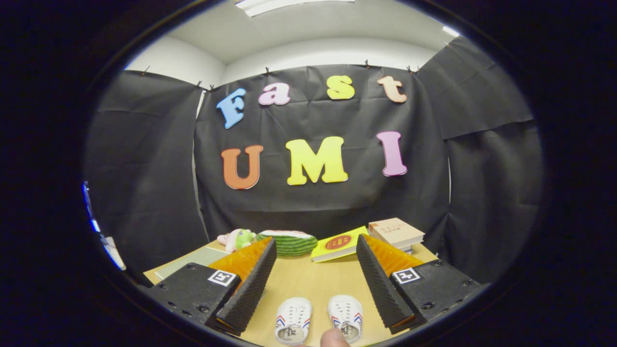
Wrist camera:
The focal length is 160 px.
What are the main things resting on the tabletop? white shoes, books, a green striped cushion, a plush-like item, a flat grey-green item
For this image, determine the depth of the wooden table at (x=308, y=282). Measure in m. 0.434 m
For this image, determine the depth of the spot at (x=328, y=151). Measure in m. 0.872 m
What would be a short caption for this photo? Gripper view of a tabletop with shoes
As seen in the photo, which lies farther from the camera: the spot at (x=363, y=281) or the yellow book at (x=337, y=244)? the yellow book at (x=337, y=244)
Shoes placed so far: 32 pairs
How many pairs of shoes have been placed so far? So far, 32 pairs of shoes have been placed.
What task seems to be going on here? A gripper seems to be getting ready to handle a pair of white shoes on a table.
